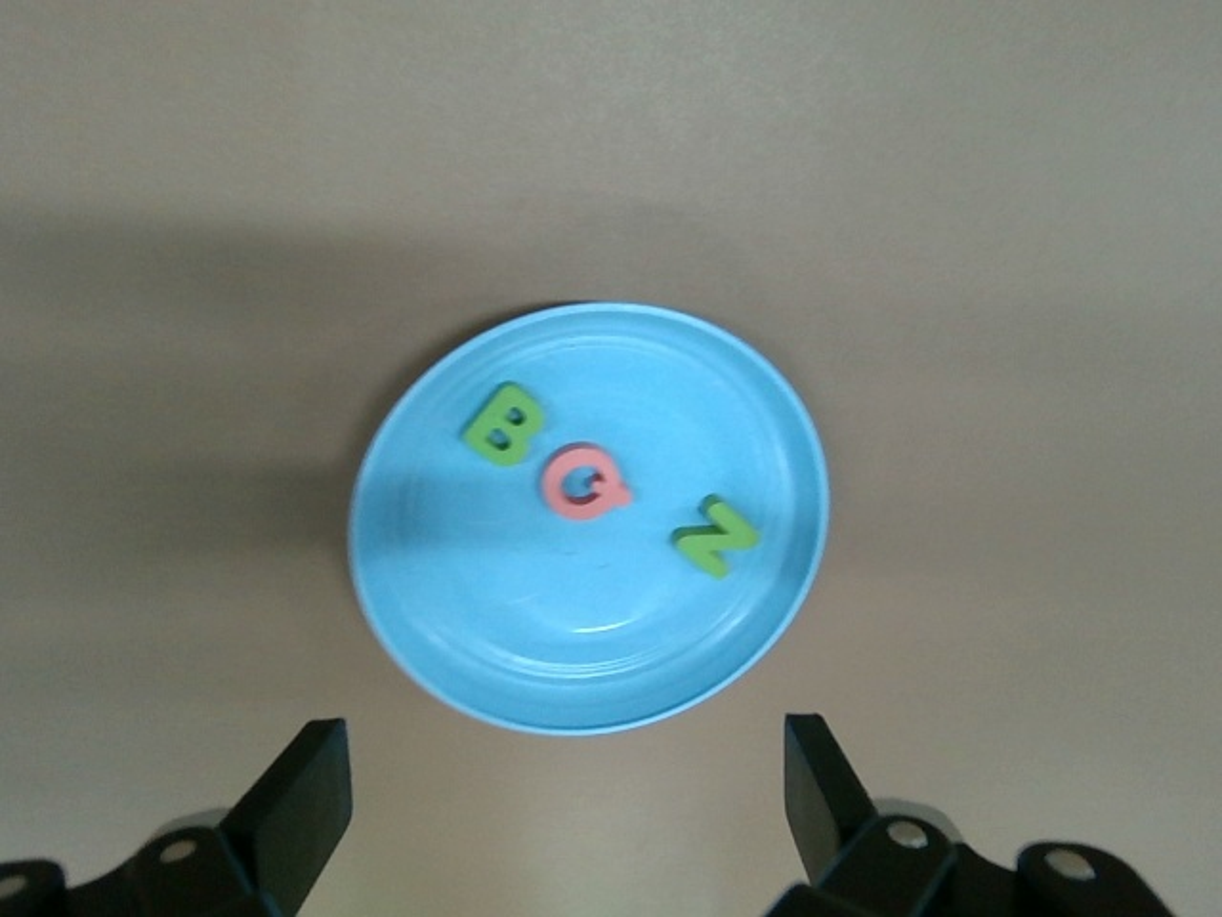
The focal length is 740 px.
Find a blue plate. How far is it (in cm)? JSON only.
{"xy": [541, 619], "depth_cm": 33.7}
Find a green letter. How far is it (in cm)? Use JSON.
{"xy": [506, 421], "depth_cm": 29.4}
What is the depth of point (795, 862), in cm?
43.6
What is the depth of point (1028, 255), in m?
0.319
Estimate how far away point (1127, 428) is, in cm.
36.3
